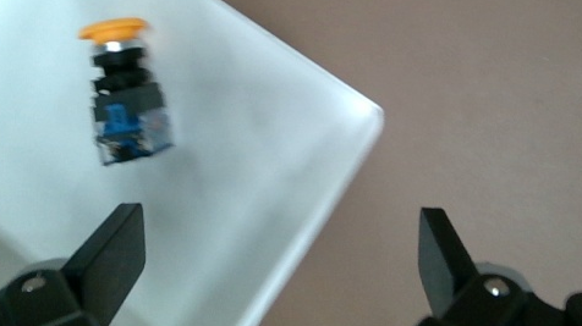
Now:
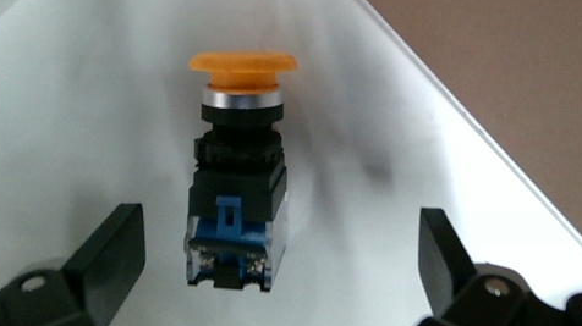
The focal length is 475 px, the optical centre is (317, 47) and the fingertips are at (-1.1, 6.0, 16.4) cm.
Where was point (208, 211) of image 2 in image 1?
[105, 117]
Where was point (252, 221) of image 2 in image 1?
[132, 116]
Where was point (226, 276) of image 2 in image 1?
[126, 155]
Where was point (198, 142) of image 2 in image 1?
[94, 81]
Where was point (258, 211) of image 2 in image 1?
[135, 109]
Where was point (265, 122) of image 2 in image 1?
[131, 59]
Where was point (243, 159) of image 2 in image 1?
[121, 82]
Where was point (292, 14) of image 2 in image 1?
out of view
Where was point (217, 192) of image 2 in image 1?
[107, 104]
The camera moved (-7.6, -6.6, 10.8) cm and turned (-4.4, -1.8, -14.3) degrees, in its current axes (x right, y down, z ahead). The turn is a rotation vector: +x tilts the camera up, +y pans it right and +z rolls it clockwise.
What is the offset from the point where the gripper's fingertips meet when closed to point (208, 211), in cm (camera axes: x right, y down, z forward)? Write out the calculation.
Match in image 1: (105, 117)
Lens distortion: small
With the camera's turn undone = (105, 117) rotated by (4.4, 1.8, 14.3) degrees = (117, 28)
Shift in y = 28 - 211 = -183 px
Pixels from centre = 28 - 47 = -19 px
Depth = (focal length * move down - pixels from centre * move ahead) / shift = (475 * (-6.6) - (-19) * 10.8) / (-183) = (-3135 - (-205.2)) / (-183) = -2929.8 / (-183) = 16.0 cm
Right of the camera = (x - centre x) * depth / focal length = (208 - 317) * 16.0 / 475 = -3.7 cm
Down from the camera = (y - centre y) * depth / focal length = (211 - 47) * 16.0 / 475 = 5.5 cm
From the fingertips = (right, down, depth) - fingertips = (-3.7, 5.5, 16.0) - (-1.1, 6.0, 16.4) = (-2.6, -0.5, -0.4) cm
Would closing now pinch that exact spot? maybe
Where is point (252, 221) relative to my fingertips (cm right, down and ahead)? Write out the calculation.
Match in image 1: (132, 116)
Lens distortion: small
With the camera's turn undone = (132, 116) rotated by (4.4, 1.8, 14.3) degrees = (143, 34)
Shift in y = 34 - 221 = -187 px
Pixels from centre = 34 - 47 = -13 px
Depth = (focal length * move down - pixels from centre * move ahead) / shift = (475 * (-6.6) - (-13) * 10.8) / (-187) = (-3135 - (-140.4)) / (-187) = -2994.6 / (-187) = 16.0 cm
Right of the camera = (x - centre x) * depth / focal length = (252 - 317) * 16.0 / 475 = -2.2 cm
Down from the camera = (y - centre y) * depth / focal length = (221 - 47) * 16.0 / 475 = 5.9 cm
From the fingertips = (right, down, depth) - fingertips = (-2.2, 5.9, 16.0) - (-1.1, 6.0, 16.4) = (-1.1, -0.1, -0.4) cm
Would closing now pinch that exact spot? yes
